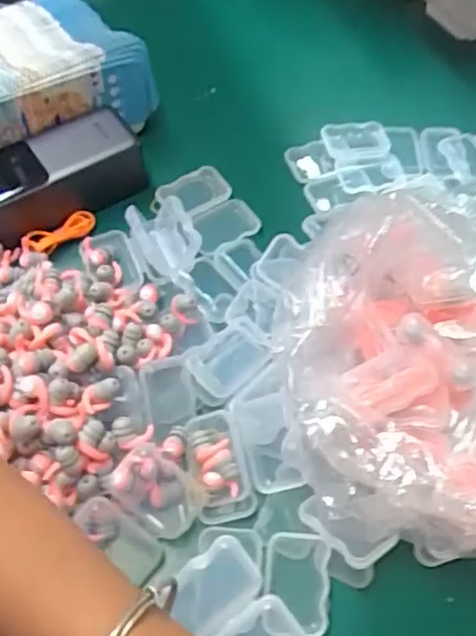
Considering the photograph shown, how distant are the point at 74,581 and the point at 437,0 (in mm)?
621

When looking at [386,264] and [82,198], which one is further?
[82,198]

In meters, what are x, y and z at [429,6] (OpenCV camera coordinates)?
(0.194, -0.315, 0.641)

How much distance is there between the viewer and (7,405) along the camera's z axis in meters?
0.385

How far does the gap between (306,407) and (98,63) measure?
33.8 cm

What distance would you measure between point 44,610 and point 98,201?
0.339 metres

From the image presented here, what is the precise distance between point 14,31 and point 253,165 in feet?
1.702

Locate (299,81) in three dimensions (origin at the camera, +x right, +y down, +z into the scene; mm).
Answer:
(84, -317, 861)

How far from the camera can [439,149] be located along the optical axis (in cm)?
54.4

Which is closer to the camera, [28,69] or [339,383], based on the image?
[339,383]

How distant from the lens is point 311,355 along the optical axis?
14.13 inches

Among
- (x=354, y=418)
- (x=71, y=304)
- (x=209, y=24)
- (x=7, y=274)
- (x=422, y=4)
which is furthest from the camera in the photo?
(x=209, y=24)

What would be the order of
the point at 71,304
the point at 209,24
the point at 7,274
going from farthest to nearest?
1. the point at 209,24
2. the point at 7,274
3. the point at 71,304

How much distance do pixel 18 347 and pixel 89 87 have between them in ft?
0.761

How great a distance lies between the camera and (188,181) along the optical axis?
53.8 centimetres

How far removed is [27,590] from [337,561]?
0.189 metres

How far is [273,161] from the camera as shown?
39.52 inches

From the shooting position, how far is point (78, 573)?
266 millimetres

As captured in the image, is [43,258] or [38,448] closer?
[38,448]

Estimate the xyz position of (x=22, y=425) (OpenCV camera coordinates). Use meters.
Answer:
(-0.121, 0.061, 0.368)

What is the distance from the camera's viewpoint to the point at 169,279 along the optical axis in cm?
47.4

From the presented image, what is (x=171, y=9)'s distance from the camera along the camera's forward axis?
2.857 feet

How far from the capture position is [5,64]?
0.522 meters
